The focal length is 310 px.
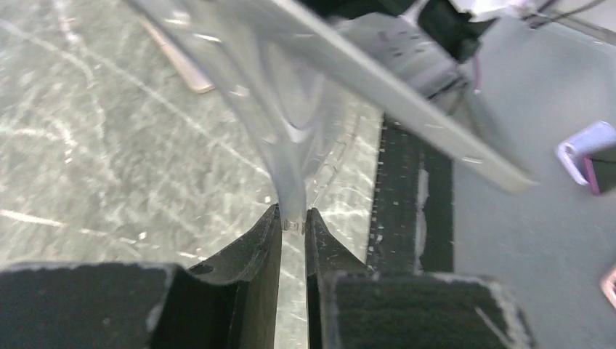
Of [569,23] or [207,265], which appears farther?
[569,23]

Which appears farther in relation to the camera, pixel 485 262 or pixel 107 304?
pixel 485 262

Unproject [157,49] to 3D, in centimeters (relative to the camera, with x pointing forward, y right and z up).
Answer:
(42.6, -20.5, 17.3)

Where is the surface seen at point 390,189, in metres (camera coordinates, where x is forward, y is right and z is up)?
(0.427, 0.113, -0.018)

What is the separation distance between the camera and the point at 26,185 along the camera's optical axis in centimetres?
32.9

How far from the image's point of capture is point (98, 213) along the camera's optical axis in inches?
13.17

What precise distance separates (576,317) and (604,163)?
0.844 ft

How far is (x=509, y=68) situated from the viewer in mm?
584

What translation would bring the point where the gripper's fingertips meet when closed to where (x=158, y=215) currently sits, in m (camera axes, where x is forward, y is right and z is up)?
(0.199, -0.159, -0.026)

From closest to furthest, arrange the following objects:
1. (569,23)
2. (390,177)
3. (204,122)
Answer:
(204,122), (390,177), (569,23)

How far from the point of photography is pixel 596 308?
0.432m

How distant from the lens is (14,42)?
384mm

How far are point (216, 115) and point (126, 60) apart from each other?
14.0 cm

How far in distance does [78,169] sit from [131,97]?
0.108 m

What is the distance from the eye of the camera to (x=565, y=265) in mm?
447

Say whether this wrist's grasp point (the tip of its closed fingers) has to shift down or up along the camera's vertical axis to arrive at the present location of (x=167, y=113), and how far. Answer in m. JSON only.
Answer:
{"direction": "up", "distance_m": 0.097}

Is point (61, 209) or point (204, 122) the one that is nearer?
point (61, 209)

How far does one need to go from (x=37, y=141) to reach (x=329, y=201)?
0.342 metres

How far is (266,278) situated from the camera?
3.45 inches

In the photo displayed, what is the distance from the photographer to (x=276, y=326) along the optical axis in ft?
1.098

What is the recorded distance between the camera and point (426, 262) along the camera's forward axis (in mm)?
395

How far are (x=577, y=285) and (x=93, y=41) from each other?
74.3 centimetres

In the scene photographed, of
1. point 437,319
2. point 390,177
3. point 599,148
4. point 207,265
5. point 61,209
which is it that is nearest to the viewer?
point 437,319

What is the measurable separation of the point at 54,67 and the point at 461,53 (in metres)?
0.511

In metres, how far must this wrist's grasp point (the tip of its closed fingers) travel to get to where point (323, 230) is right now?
0.041

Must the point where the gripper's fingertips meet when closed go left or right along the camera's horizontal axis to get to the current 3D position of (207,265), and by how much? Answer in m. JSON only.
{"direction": "left", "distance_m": 0.020}

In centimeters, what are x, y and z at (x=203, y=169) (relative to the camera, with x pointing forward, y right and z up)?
(37.9, -12.6, 0.8)
